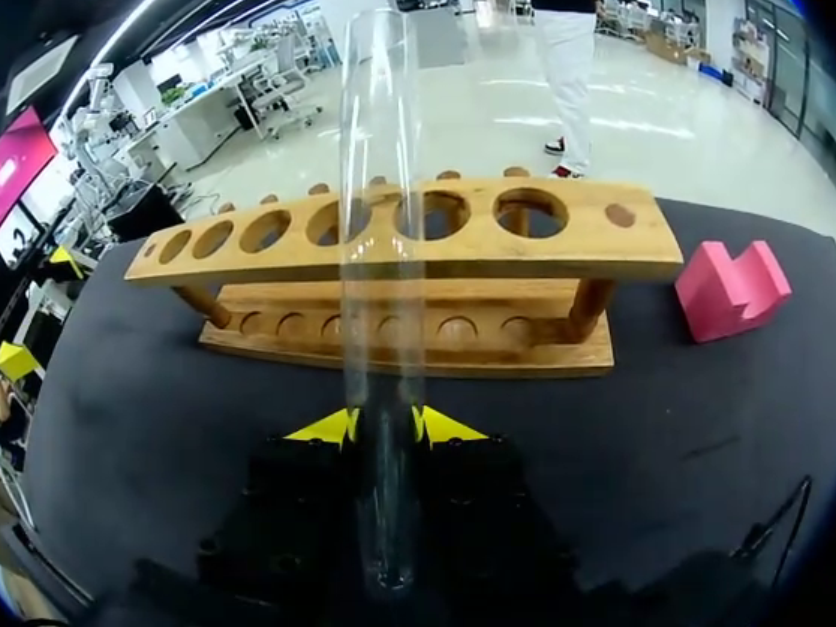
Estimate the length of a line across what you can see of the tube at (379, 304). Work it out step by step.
True size ≈ 2.1 cm
Endpoints: (342, 304), (423, 304)
Apparent size = 423 - 342 = 81 px
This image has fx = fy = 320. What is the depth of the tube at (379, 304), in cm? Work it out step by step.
Distance = focal length · true size / apparent size = 320 · 2.1 / 81 = 8.3 cm
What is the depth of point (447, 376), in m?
0.14
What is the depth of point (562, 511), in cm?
9.6
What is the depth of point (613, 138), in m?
1.47
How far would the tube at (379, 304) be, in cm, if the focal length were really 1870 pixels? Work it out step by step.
Distance = focal length · true size / apparent size = 1870 · 2.1 / 81 = 48.5 cm
